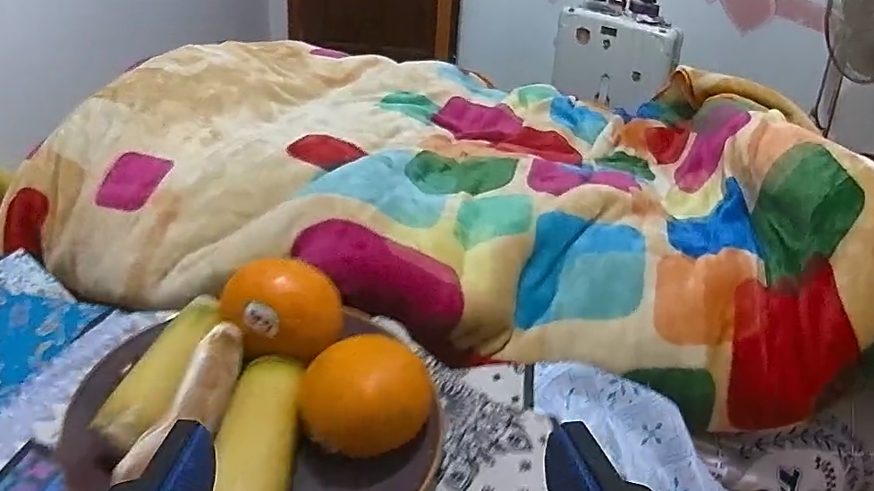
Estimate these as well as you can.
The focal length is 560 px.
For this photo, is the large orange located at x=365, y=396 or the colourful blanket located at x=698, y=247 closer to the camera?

the large orange

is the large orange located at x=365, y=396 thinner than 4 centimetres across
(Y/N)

N

